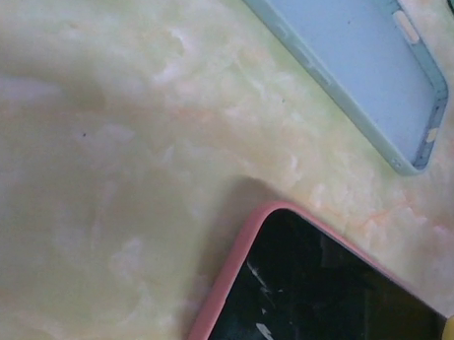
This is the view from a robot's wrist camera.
One statement says the empty light blue case at pixel (x=355, y=50) is right of the image centre; another says it is left. Which should be rejected, the first or the second?
the second
Taking max over x of the image's centre point and the empty light blue case at pixel (x=355, y=50), which would be picked, the object or the centre?
the object
